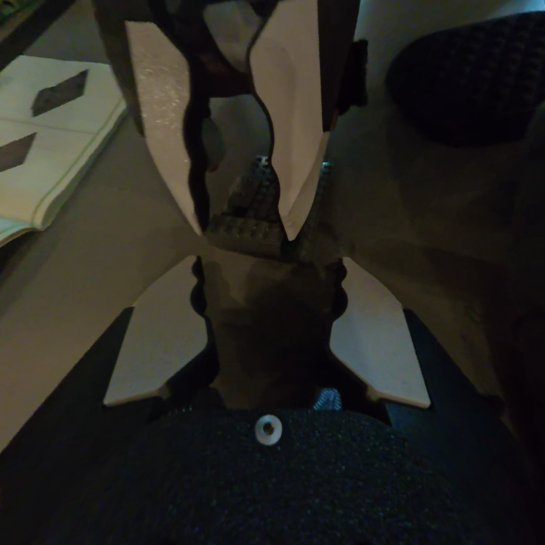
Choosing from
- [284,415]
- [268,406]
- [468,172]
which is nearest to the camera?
[284,415]

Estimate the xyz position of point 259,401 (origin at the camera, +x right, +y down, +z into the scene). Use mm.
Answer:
(-8, 75, 133)

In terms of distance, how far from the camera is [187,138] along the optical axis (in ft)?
0.358

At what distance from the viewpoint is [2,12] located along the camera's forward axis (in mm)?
300

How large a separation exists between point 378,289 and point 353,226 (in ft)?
0.272

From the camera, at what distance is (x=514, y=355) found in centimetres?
13.2

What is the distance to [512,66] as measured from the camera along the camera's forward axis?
0.607 ft

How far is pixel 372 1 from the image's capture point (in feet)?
0.880

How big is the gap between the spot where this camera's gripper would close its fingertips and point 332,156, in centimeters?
11.3

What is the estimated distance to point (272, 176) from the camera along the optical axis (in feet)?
0.550

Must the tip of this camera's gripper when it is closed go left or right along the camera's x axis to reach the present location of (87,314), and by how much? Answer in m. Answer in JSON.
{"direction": "left", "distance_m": 0.125}

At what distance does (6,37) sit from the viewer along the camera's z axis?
0.291m

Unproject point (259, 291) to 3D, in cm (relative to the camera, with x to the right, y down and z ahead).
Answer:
(-0.9, 1.3, 15.6)

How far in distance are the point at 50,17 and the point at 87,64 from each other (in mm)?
146

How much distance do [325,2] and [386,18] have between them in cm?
28.4

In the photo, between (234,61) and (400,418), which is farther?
(234,61)

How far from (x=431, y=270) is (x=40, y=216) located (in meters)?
0.293

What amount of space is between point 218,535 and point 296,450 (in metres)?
0.018

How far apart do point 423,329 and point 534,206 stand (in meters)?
0.173

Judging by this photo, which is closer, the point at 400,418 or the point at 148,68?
the point at 400,418

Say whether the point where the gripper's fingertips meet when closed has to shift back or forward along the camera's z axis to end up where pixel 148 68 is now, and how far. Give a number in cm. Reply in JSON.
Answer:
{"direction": "back", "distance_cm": 4.6}

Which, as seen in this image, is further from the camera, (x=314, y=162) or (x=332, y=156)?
(x=332, y=156)

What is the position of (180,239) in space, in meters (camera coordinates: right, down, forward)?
(-0.070, -0.025, 0.174)

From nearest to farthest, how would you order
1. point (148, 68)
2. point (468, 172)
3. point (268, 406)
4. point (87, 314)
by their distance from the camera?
point (148, 68) < point (268, 406) < point (87, 314) < point (468, 172)

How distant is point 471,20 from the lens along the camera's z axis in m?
0.243

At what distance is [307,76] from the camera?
0.287ft

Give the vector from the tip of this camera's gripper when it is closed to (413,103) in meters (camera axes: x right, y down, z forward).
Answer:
(0.119, -0.132, 0.047)
